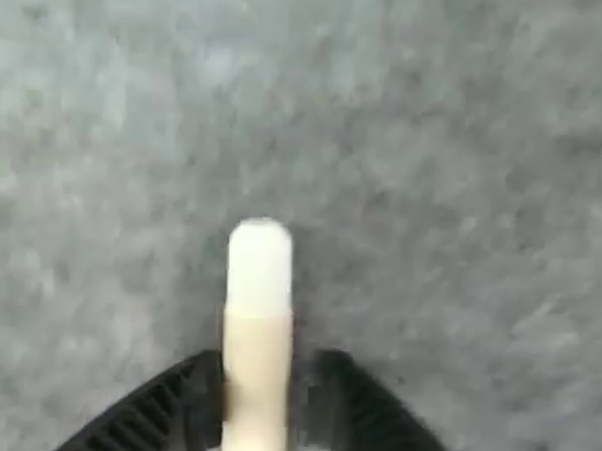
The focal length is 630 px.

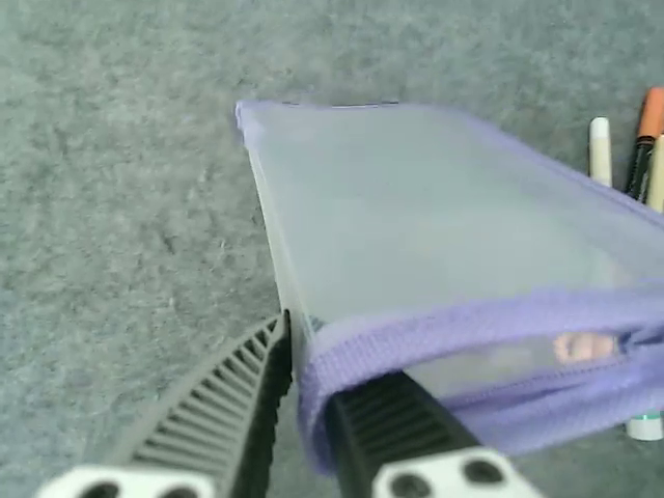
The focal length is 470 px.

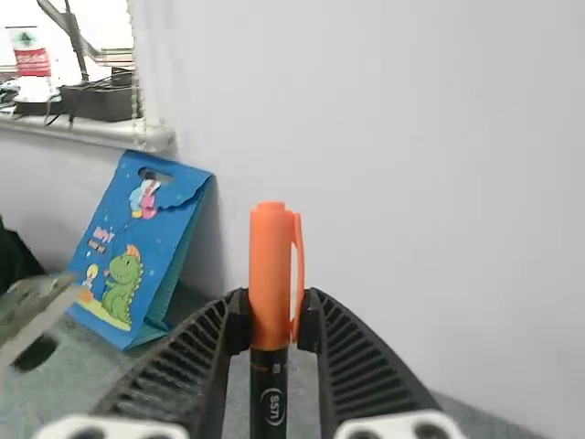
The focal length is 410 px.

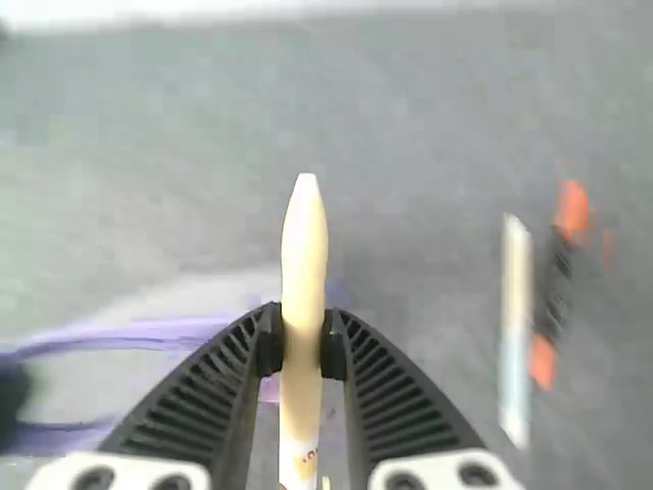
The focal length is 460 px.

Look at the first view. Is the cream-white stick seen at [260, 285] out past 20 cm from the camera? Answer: no
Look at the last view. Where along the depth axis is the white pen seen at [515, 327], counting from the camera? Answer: 32.9 cm
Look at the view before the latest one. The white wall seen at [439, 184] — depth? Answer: 41.8 cm
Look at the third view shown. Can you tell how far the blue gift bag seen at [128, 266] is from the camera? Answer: 58.8 cm
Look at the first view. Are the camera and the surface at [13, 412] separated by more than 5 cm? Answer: yes
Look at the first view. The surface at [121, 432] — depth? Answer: 9.8 cm
